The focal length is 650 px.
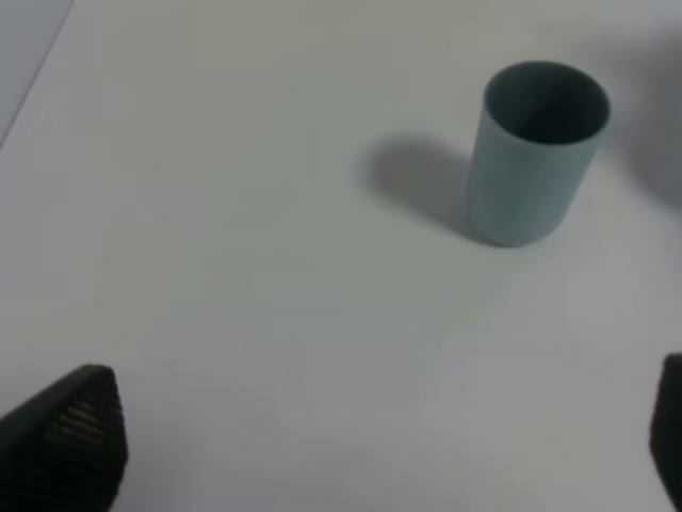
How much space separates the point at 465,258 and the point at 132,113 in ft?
0.907

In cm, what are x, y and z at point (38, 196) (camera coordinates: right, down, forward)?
(-20.8, -3.8, 45.2)

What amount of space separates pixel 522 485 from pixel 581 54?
36.3cm

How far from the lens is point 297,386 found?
14.29 inches

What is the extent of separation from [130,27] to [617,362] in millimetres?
469

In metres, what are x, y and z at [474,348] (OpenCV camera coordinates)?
(0.078, 0.056, 0.375)

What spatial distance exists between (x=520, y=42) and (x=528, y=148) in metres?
0.241

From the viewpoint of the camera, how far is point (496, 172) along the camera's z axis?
0.370 metres

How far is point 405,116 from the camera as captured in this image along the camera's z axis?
1.611 feet

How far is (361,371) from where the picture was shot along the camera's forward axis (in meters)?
0.367

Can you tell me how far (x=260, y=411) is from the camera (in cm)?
35.4

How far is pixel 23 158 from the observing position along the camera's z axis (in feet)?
1.555

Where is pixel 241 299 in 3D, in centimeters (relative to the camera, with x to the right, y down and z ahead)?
(-6.1, 2.9, 39.9)

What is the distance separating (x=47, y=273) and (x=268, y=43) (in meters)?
0.264

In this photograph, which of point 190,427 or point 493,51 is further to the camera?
point 493,51

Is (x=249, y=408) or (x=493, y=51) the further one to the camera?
(x=493, y=51)

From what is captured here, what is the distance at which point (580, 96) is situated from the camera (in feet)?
1.201

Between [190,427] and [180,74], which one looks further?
[180,74]

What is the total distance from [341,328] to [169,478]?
0.406 feet

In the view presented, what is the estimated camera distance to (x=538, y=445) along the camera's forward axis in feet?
1.108

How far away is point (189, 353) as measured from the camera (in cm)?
37.8
